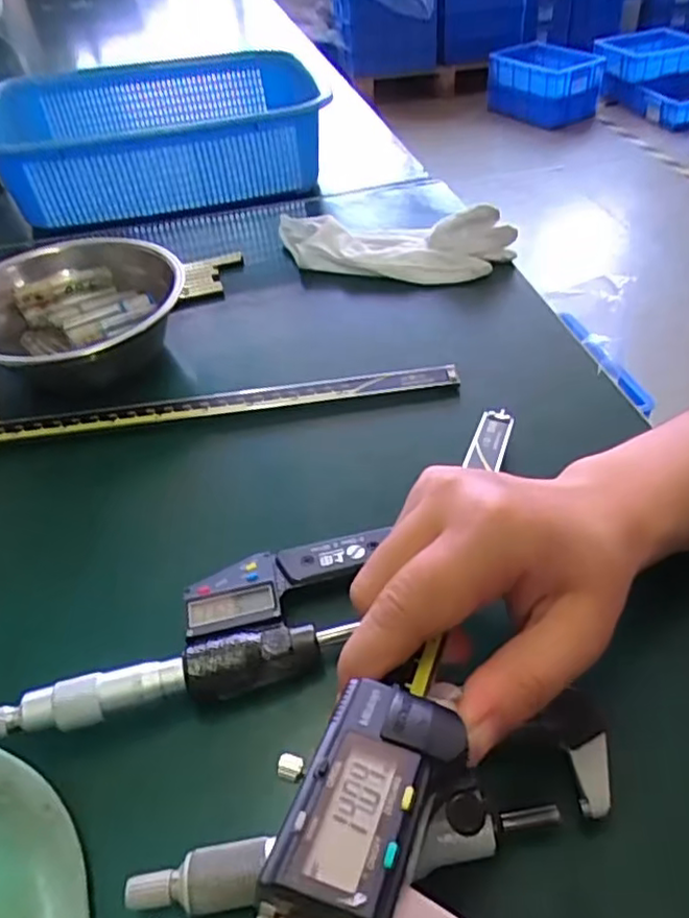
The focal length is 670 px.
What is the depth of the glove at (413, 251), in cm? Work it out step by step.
Edge pixels: (284, 246), (518, 234)
Physical size ≈ 17.8 cm
Apparent size = √((518 − 284)² + (246 − 234)²) = 234 px
Depth = focal length × physical size / apparent size = 670 × 17.8 / 234 = 51.0 cm
